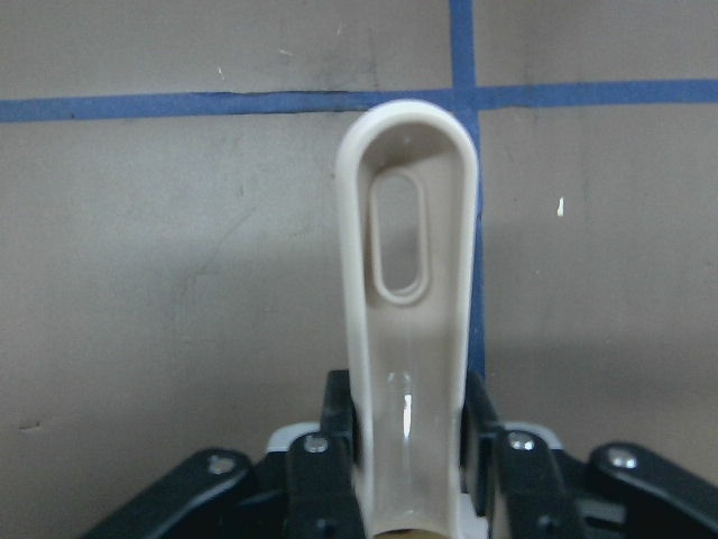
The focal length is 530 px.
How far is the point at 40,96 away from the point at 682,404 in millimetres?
307

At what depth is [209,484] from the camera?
9.6 centimetres

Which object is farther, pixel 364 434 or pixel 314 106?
pixel 314 106

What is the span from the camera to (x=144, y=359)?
22.8 centimetres

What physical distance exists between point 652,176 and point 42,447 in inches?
11.40

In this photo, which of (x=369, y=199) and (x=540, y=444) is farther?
(x=369, y=199)

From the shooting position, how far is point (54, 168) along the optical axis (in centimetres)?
22.7

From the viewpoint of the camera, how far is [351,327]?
0.437 ft

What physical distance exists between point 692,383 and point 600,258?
0.219ft

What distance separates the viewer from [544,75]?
223mm

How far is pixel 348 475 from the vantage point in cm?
9.3

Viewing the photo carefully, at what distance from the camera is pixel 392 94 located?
224mm

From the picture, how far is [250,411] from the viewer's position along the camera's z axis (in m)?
0.228

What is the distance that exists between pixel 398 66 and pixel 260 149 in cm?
6.9

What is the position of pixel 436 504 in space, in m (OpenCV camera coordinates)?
(0.021, 0.072, 0.160)

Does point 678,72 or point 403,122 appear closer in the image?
point 403,122

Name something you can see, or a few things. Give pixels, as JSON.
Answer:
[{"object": "dustpan handle", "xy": [408, 281]}]

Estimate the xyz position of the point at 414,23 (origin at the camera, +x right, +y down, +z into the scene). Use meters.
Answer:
(0.020, -0.104, 0.223)
